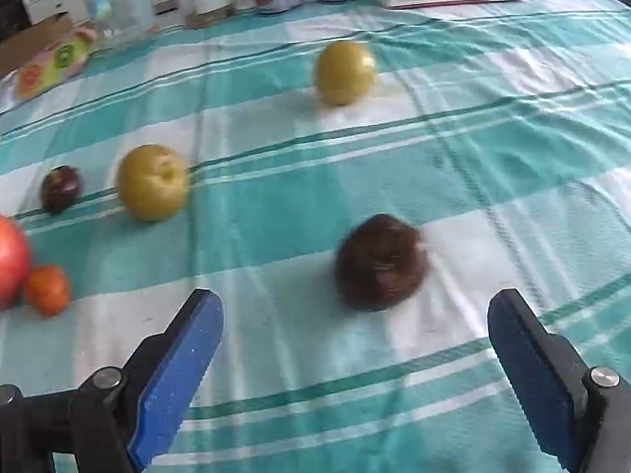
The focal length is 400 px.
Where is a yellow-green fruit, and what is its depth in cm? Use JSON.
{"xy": [345, 74], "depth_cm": 29.2}
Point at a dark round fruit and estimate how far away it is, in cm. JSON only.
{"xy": [60, 187], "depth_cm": 25.0}
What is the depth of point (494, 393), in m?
0.152
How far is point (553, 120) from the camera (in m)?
0.283
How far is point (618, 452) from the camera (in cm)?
4.5
